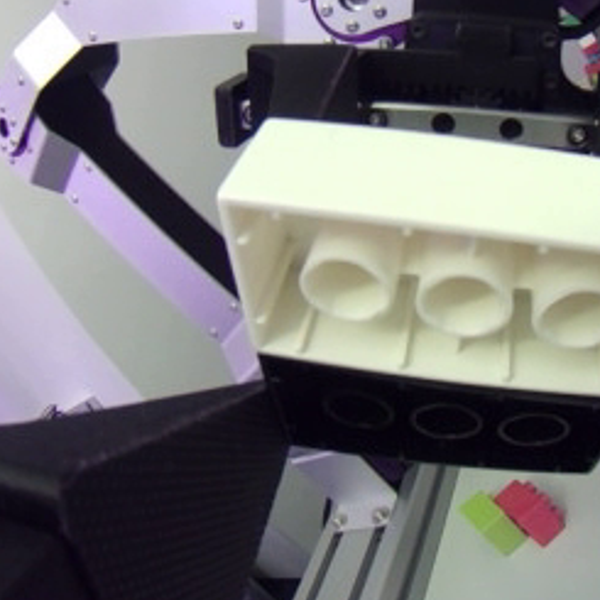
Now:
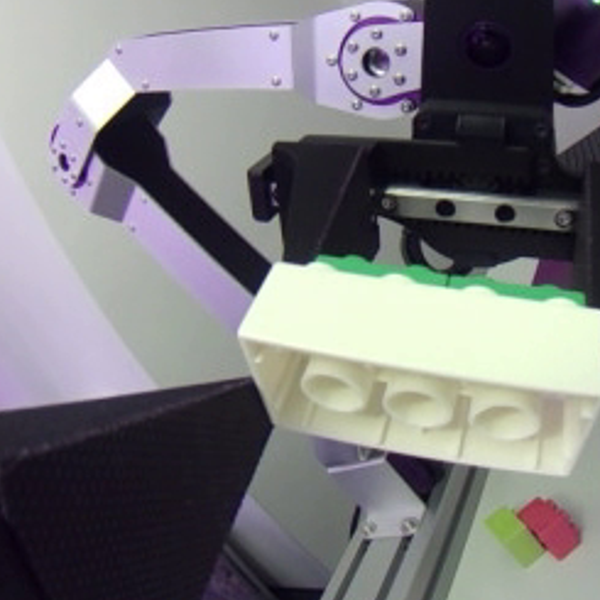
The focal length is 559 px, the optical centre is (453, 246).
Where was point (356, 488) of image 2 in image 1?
[325, 479]
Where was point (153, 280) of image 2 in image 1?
[118, 272]
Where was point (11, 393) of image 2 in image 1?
out of view
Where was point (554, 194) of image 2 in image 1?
moved
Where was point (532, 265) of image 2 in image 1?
hidden
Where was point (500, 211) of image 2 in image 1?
moved
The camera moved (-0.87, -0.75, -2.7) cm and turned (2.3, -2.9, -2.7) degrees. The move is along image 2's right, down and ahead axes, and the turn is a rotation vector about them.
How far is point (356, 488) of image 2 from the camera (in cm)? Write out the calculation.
Match in image 1: (325, 479)
Lens distortion: too large to triangulate
Depth: about 38.0 cm
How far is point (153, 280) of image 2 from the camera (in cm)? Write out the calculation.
Match in image 1: (118, 272)
Lens distortion: too large to triangulate
Depth: about 118.0 cm
